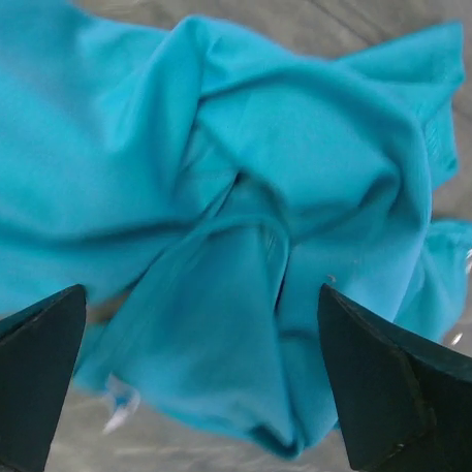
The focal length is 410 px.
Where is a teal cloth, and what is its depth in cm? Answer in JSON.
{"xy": [207, 167], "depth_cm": 15.1}
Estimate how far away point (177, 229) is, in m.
0.155
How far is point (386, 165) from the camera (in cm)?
13.7
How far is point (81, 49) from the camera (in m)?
0.146
